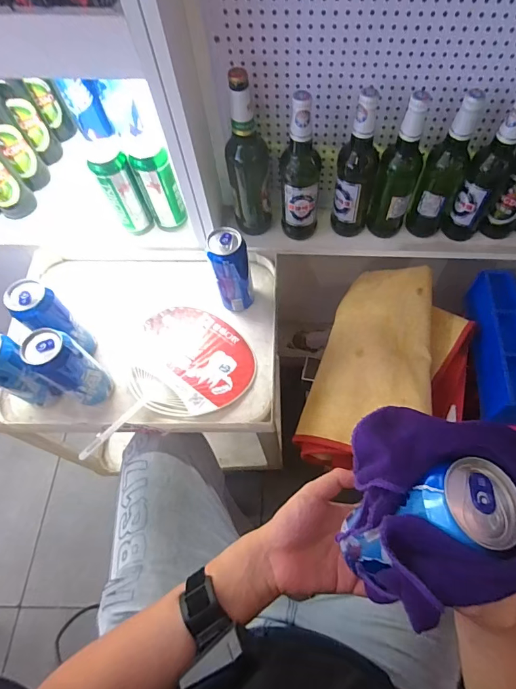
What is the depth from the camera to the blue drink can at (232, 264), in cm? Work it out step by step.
Opposite edges: (219, 228), (246, 309)
True size parallel to the image plane: about 14.8 cm
Size in pixels = sqrt((246 - 219)^2 + (309 - 228)^2) = 85 px
Focal length: about 400 px
Depth = focal length * true size / size in pixels = 400 * 14.8 / 85 = 69.6 cm
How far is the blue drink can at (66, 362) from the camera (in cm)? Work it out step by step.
Opposite edges: (28, 336), (109, 398)
True size parallel to the image plane: about 15.8 cm
Size in pixels = sqrt((109 - 28)^2 + (398 - 336)^2) = 102 px
Depth = focal length * true size / size in pixels = 400 * 15.8 / 102 = 62.0 cm
